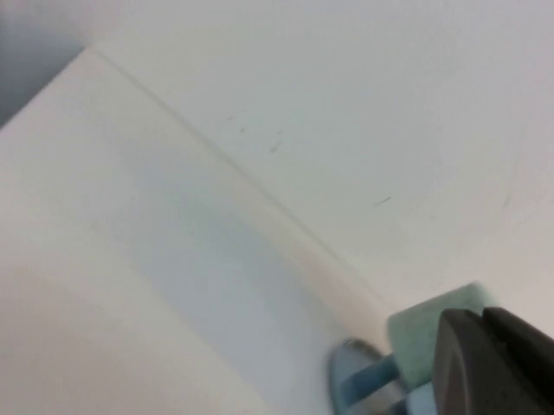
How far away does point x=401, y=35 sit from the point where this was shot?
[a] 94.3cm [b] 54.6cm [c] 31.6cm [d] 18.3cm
b
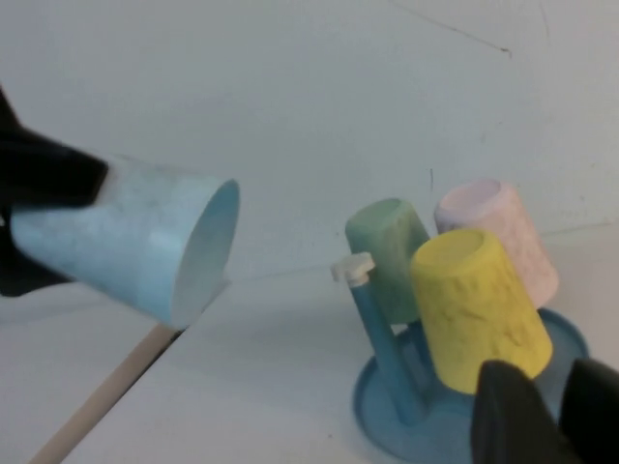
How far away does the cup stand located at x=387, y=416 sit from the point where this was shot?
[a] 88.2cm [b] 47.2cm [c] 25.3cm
b
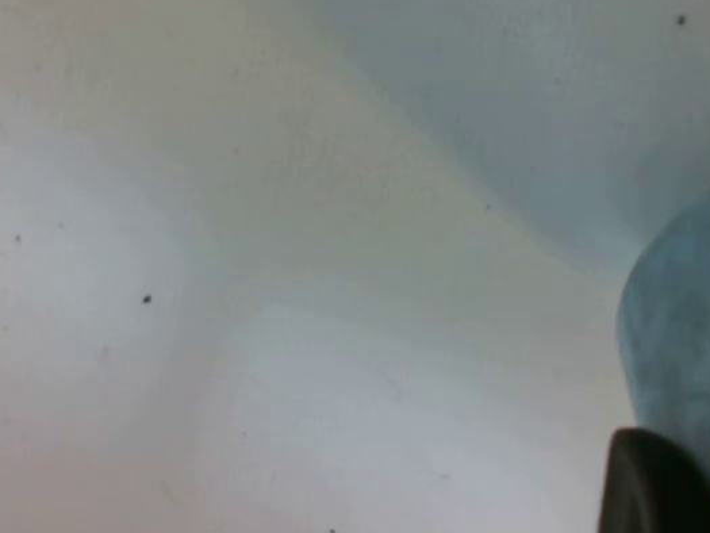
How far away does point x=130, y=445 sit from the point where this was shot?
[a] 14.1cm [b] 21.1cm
b
